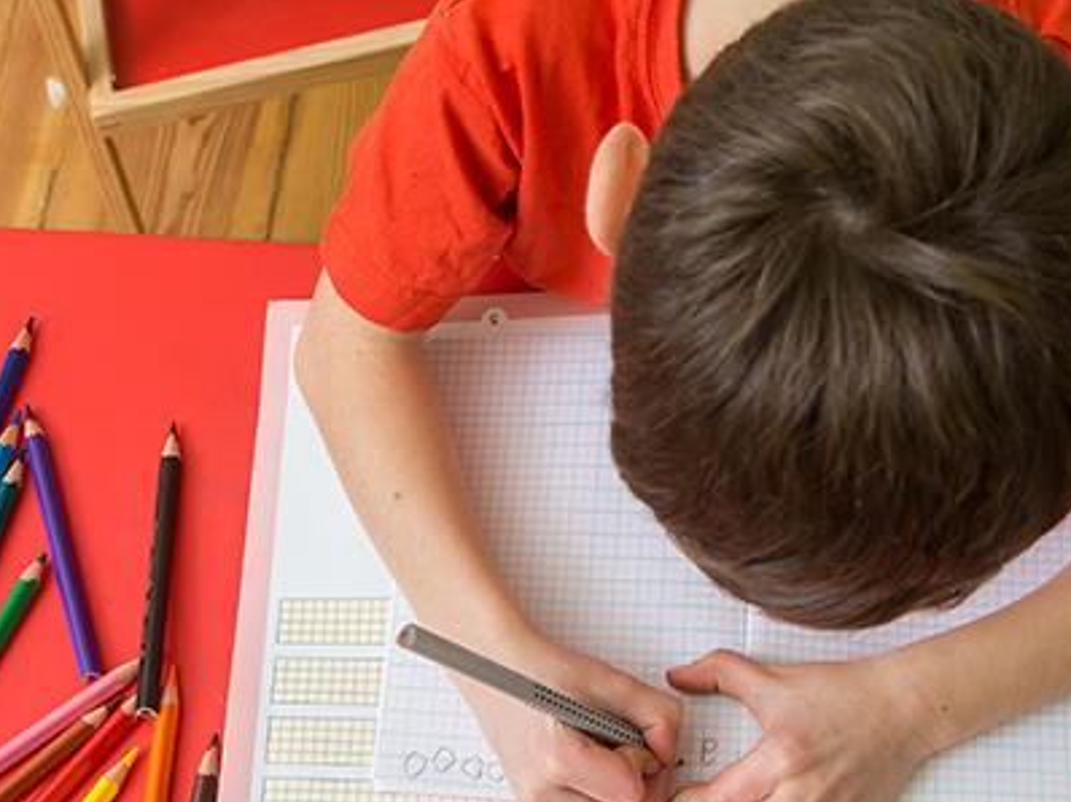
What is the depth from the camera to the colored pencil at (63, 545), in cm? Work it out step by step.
Edges: (26, 407), (93, 679)
True size across the view ≈ 16.7 cm
Size in the image = √((93 - 26)² + (679 - 407)²) = 280 px
Focal length ≈ 1230 px
Distance = focal length × true size / size in the image = 1230 × 16.7 / 280 = 73.4 cm
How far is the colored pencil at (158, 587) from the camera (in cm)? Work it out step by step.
Edges: (176, 425), (146, 716)
True size across the view ≈ 17.2 cm
Size in the image = √((176 - 146)² + (716 - 425)²) = 293 px
Distance = focal length × true size / size in the image = 1230 × 17.2 / 293 = 72.2 cm
